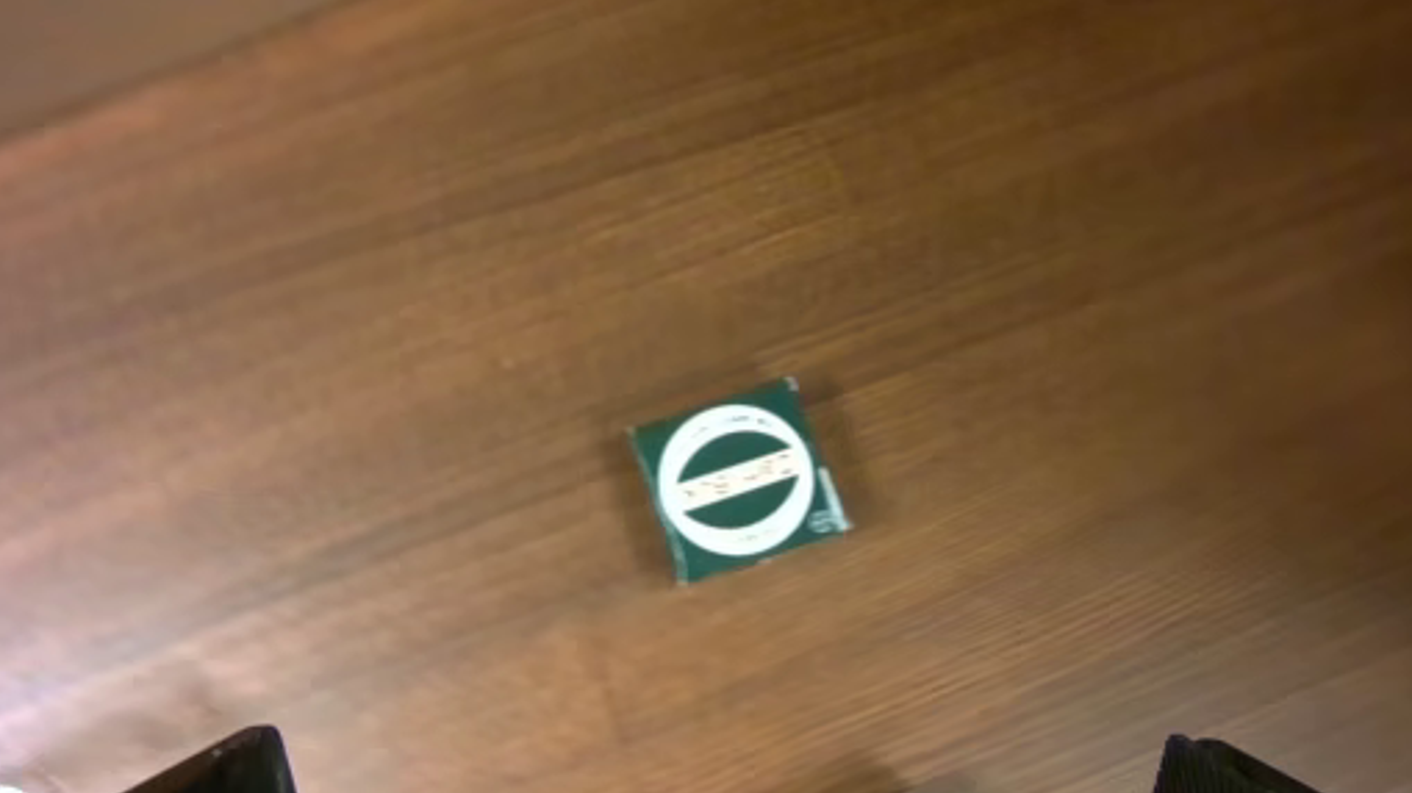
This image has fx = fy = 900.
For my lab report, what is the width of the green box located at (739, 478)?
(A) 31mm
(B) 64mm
(B)
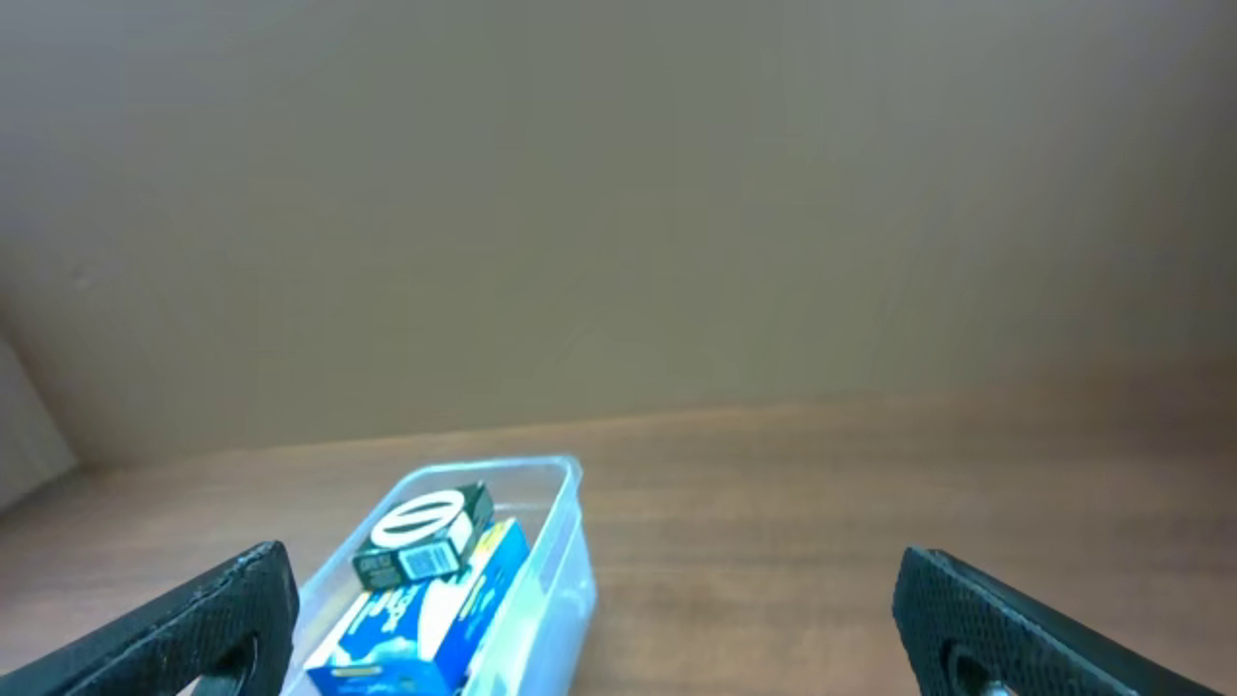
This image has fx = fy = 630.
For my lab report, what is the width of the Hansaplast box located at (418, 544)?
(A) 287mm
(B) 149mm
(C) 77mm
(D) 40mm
(C)
